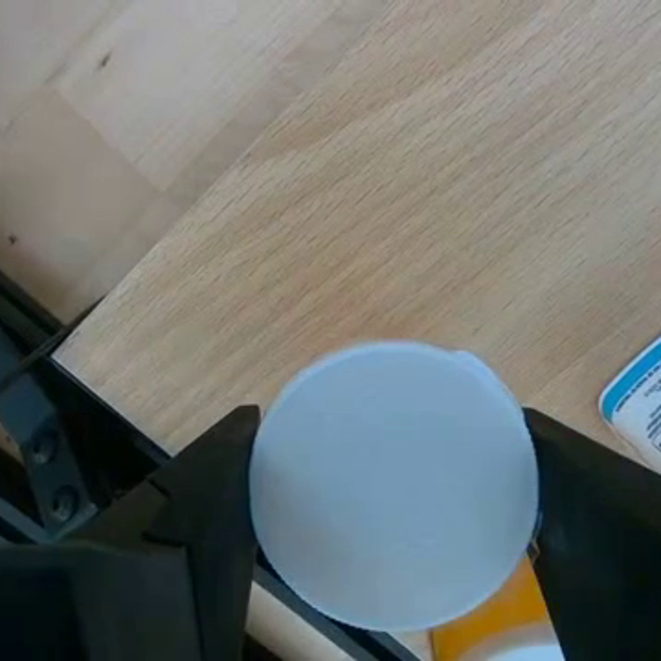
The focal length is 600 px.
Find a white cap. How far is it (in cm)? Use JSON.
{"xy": [395, 461], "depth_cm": 9.0}
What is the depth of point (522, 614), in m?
0.13
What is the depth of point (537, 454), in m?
0.09
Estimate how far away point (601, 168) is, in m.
0.16
